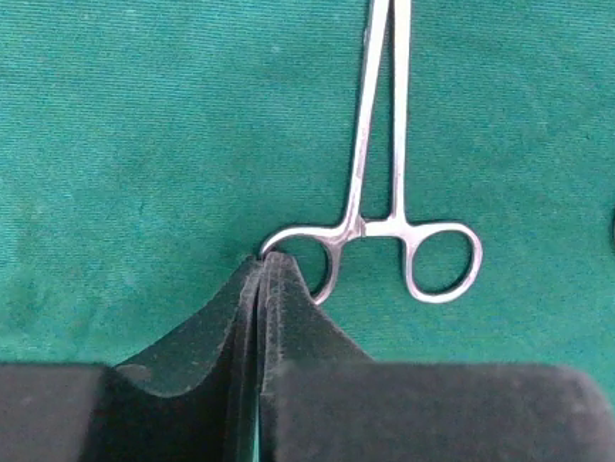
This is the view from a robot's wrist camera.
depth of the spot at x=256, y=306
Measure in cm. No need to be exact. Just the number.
11

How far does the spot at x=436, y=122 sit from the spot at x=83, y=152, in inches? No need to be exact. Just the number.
3

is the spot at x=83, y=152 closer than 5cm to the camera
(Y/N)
N

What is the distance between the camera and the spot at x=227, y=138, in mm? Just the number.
130

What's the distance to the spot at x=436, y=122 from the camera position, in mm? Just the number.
132

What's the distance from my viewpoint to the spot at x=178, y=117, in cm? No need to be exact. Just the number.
13

